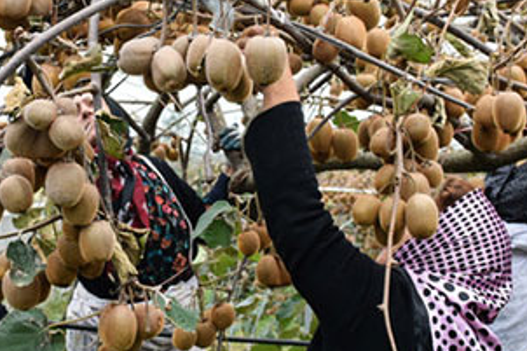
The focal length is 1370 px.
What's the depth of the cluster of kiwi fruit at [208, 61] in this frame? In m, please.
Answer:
~1.79 m
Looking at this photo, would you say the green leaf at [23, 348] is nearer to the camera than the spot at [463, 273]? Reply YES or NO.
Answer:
YES
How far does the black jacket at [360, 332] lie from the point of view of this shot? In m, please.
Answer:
~2.16 m
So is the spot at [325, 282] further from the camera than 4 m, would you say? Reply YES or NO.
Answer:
NO
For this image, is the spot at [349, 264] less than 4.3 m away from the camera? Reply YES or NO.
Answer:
YES
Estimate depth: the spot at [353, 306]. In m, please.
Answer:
~2.15 m
